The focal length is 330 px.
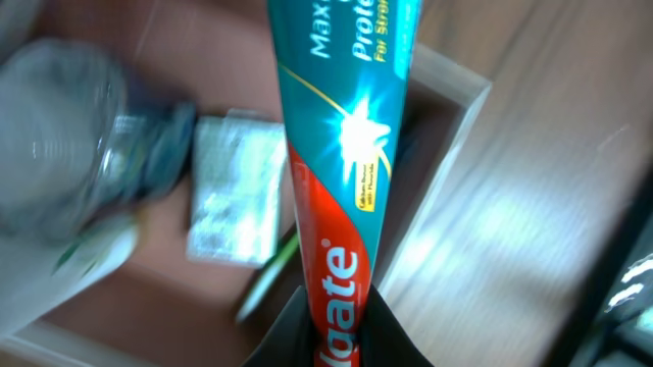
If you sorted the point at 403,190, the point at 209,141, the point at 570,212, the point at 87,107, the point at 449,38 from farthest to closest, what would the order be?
the point at 570,212
the point at 449,38
the point at 209,141
the point at 403,190
the point at 87,107

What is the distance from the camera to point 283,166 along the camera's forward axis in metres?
0.211

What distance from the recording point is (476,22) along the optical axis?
231mm

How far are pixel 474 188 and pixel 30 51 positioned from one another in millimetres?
258

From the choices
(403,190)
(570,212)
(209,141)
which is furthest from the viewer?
(570,212)

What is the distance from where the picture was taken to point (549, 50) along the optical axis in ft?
0.773

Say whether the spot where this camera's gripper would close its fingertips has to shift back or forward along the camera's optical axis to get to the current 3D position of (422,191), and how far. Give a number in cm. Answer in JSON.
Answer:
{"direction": "forward", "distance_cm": 5.9}

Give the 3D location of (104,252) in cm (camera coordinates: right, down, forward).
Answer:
(-11.9, 3.6, 17.5)

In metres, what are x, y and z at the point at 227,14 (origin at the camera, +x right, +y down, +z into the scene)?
(-0.068, -0.113, 0.219)

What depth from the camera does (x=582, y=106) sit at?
0.242 metres

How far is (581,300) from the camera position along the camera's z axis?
0.856 feet

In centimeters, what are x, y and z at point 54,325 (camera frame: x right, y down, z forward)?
(-13.4, 6.9, 15.9)

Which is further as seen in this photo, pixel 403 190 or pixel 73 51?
pixel 403 190

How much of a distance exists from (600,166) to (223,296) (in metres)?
0.299

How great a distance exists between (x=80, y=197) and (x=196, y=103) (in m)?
0.112

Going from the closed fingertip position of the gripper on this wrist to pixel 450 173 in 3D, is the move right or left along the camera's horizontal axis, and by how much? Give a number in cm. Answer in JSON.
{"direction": "right", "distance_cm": 9.0}

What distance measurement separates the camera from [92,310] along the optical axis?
0.179 meters

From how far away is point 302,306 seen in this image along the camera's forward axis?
78mm

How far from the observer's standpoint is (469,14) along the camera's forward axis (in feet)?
0.754

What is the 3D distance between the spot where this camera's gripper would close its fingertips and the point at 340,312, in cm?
2.8

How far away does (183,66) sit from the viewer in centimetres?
22.2

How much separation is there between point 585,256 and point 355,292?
0.898 feet

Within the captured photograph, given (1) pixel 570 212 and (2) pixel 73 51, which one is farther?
(1) pixel 570 212

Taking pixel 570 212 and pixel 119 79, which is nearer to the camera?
pixel 119 79

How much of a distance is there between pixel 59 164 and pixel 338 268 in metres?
0.111

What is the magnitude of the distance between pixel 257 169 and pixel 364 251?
0.152 m

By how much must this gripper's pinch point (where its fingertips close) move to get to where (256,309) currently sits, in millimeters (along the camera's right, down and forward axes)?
(-53, 59, 151)
